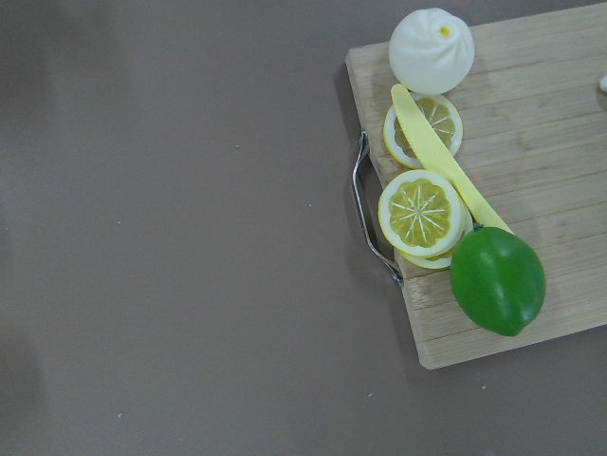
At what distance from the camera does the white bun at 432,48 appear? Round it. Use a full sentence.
The z-distance from the camera to the white bun at 432,48 is 30 centimeters.
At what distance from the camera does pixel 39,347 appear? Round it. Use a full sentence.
The z-distance from the camera to pixel 39,347 is 31 centimeters.
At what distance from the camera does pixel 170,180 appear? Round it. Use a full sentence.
The z-distance from the camera to pixel 170,180 is 33 centimeters.
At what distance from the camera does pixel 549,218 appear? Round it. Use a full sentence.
The z-distance from the camera to pixel 549,218 is 33 centimeters.
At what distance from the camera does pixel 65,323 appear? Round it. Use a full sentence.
The z-distance from the camera to pixel 65,323 is 32 centimeters.
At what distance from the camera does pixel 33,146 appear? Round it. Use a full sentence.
The z-distance from the camera to pixel 33,146 is 33 centimeters.
